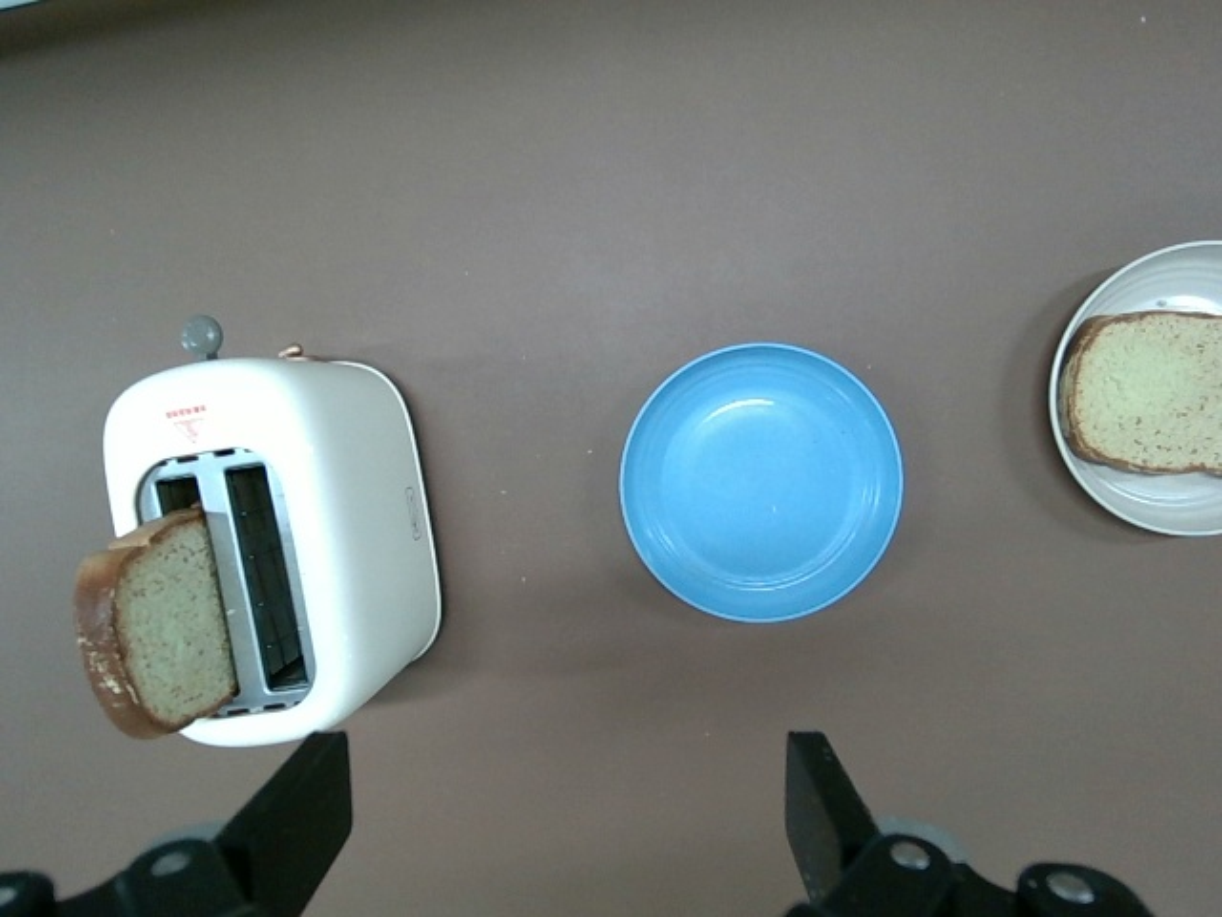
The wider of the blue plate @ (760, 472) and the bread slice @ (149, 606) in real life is the blue plate.
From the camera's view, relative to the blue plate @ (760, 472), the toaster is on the left.
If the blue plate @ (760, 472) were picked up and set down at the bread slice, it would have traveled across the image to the left.
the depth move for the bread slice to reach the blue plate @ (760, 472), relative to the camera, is farther
